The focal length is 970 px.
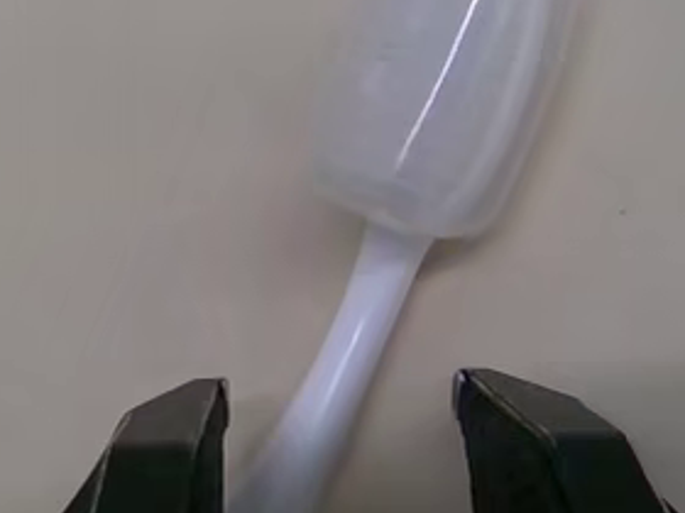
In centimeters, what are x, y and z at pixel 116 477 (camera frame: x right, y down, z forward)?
(-1.7, 1.6, 7.0)

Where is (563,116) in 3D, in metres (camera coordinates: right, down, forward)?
(0.025, -0.016, 0.112)

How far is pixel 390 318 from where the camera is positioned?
0.361ft

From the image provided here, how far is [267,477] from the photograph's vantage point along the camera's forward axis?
4.25 inches

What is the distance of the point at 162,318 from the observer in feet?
0.397

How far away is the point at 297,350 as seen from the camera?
114 millimetres

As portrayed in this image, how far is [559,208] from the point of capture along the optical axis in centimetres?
11.0

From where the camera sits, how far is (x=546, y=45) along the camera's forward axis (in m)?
0.113

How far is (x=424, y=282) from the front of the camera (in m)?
0.112

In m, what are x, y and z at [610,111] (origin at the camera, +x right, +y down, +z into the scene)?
(0.030, -0.016, 0.111)

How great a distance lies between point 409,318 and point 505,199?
0.017m

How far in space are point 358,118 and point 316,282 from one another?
2.0cm

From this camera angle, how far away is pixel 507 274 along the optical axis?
0.110 metres

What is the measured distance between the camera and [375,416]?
0.110 m
